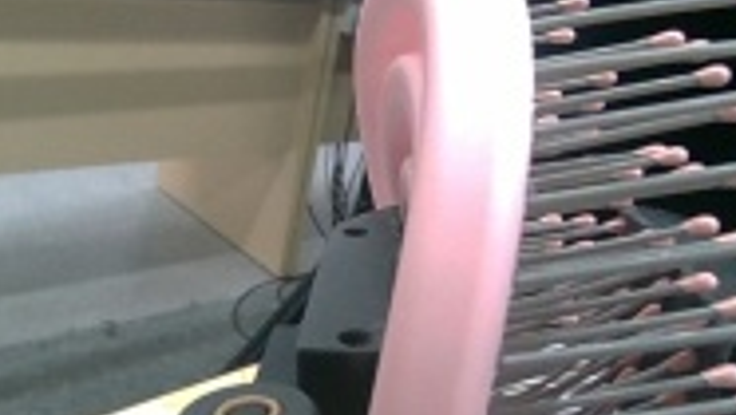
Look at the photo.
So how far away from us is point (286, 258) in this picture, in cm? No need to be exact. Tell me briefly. In this image, the depth of point (286, 258) is roughly 203 cm.
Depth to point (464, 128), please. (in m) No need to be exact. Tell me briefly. Point (464, 128) is at a depth of 0.07 m.
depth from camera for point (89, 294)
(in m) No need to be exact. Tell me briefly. From the viewpoint of this photo, point (89, 294) is 1.83 m away.
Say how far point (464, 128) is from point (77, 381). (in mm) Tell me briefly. Between point (464, 128) and point (77, 381), the distance is 1615 mm.
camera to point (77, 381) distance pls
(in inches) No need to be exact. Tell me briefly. Measured from the camera, point (77, 381) is 61 in away.
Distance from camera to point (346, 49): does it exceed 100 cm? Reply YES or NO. YES
